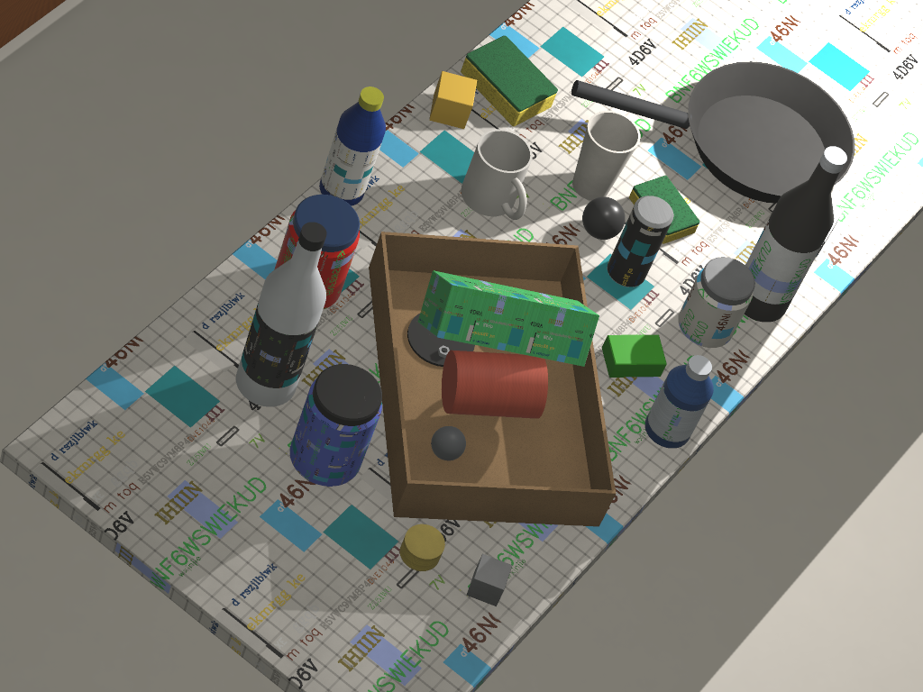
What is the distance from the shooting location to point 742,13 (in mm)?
4252

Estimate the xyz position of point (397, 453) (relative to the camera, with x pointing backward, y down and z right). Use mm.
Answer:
(-3597, 130, -78)

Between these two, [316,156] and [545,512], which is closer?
[545,512]

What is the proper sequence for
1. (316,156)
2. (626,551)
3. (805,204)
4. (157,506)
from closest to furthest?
(157,506), (805,204), (626,551), (316,156)

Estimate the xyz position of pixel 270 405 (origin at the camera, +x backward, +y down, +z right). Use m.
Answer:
(-3.645, 0.074, -0.234)

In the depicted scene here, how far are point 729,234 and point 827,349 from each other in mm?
901

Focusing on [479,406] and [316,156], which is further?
[316,156]

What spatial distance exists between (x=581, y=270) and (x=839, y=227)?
44.7 centimetres

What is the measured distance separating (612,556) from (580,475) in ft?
2.719

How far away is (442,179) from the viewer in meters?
3.930

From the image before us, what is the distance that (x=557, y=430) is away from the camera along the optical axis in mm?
3727

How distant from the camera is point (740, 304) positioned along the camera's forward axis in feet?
12.461

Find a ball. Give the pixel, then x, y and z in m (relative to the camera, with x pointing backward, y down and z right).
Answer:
(603, 218), at (-3.891, -0.167, 0.186)

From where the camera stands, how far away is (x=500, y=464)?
3674 mm

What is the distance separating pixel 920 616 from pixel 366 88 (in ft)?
4.556

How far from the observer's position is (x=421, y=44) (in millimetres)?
5035

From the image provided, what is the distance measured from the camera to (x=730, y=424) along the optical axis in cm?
470.8

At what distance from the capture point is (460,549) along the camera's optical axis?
11.774 ft
